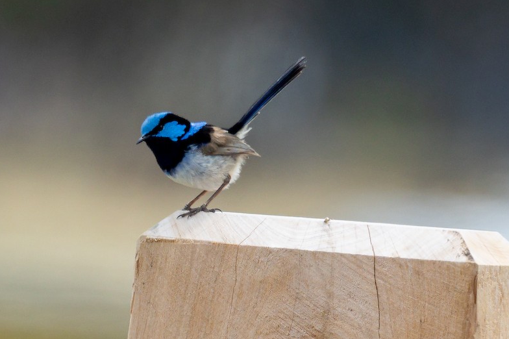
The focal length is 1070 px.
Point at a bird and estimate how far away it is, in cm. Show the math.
Location: (206, 145)
Opposite edges: (164, 172), (304, 67)
Size in the image = √((304 - 164)² + (172 - 67)²) = 175 px
Physical size ≈ 9.2 cm
Depth = focal length · physical size / size in the image = 1070 · 9.2 / 175 = 56.3 cm
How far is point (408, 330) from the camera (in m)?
0.32
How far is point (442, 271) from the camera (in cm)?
32.2
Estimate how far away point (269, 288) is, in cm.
32.6
